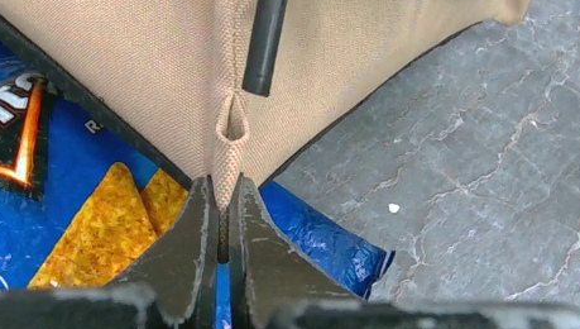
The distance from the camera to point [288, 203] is 31 cm.
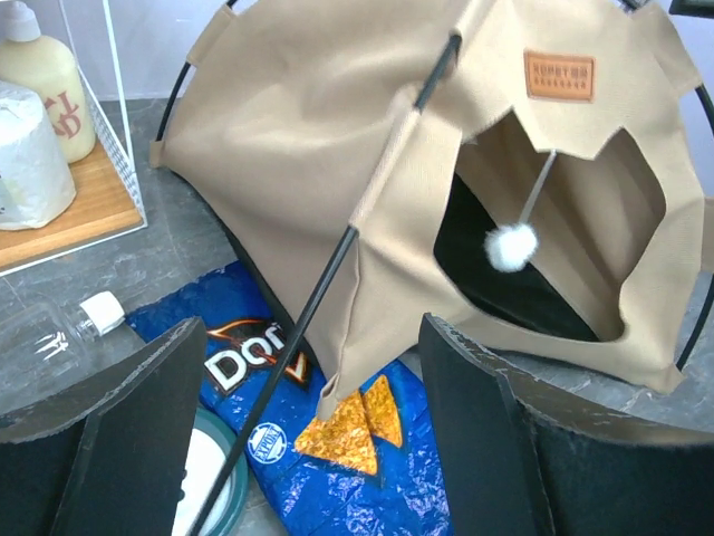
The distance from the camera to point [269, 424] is 36 cm.
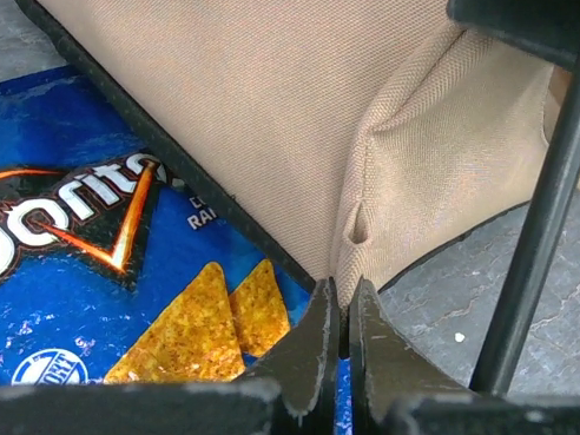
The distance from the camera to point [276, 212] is 17 cm.
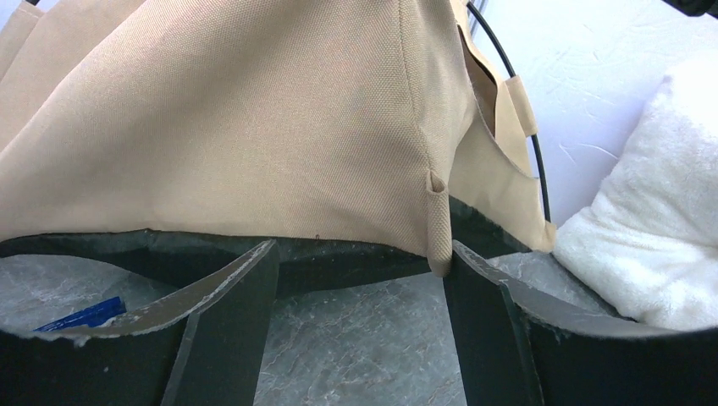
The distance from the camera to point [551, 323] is 7 cm.
